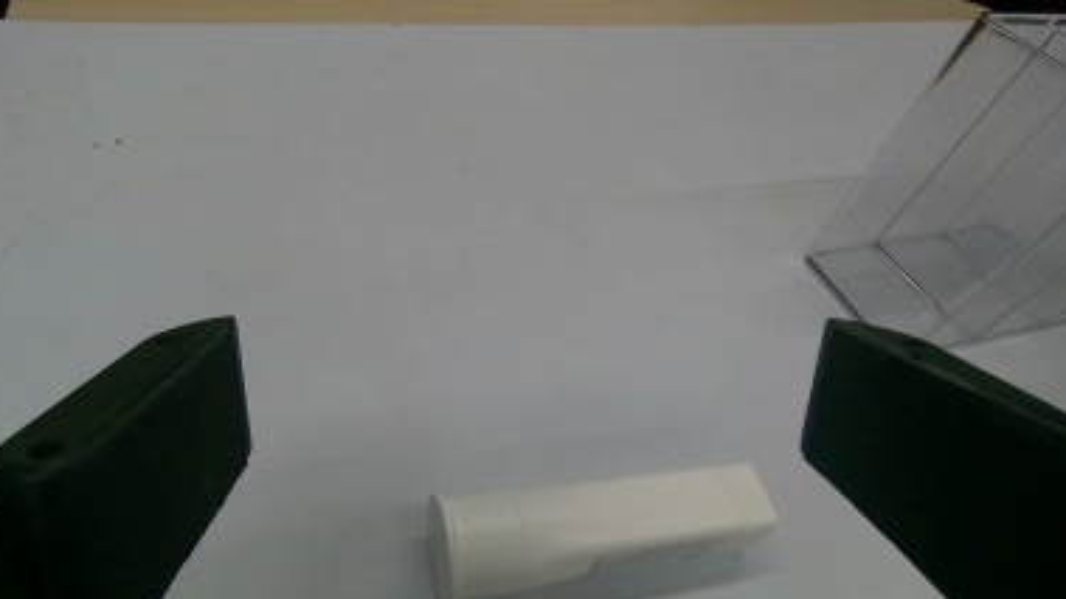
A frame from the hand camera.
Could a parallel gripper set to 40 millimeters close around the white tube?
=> Yes
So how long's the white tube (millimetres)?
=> 91 millimeters
